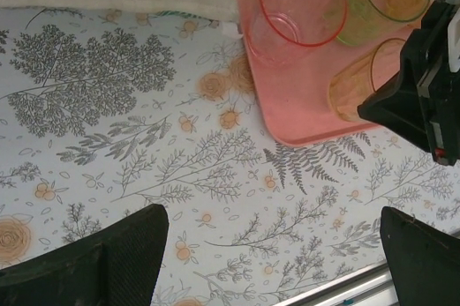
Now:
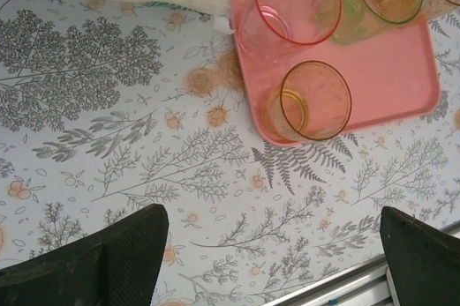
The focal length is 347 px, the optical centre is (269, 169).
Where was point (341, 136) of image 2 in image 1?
[353, 135]
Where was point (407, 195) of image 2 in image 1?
[423, 194]
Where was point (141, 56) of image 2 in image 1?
[156, 64]
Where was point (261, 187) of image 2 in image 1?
[274, 187]
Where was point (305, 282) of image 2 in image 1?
[318, 282]
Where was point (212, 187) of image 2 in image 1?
[225, 187]
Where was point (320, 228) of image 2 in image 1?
[333, 228]
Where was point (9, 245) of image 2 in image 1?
[36, 243]
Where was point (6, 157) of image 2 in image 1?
[33, 161]
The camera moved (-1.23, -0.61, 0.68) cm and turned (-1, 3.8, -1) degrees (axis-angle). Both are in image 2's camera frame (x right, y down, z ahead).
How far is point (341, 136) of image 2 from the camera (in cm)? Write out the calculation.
In image 1: (353, 135)
Lens distortion: small
Corrected for the turn = (353, 135) rotated by (1, -3.8, 1) degrees = (330, 131)
Disparity in x = 330 − 341 = -11 px
Pixels from centre = 330 − 269 = 61 px
Depth = (focal length × move right − pixels from centre × move ahead) ÷ disparity = (347 × (-1.23) − 61 × 0.68) ÷ (-11) = (-426.81 − 41.48) ÷ (-11) = -468.29 ÷ (-11) = 42.6 cm
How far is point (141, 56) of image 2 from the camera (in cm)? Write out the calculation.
In image 1: (156, 64)
Lens distortion: small
Corrected for the turn = (156, 64) rotated by (1, -3.8, 1) degrees = (131, 52)
Disparity in x = 131 − 141 = -10 px
Pixels from centre = 131 − 269 = -138 px
Depth = (focal length × move right − pixels from centre × move ahead) ÷ disparity = (347 × (-1.23) − (-138) × 0.68) ÷ (-10) = (-426.81 − (-93.84)) ÷ (-10) = -332.97 ÷ (-10) = 33.3 cm
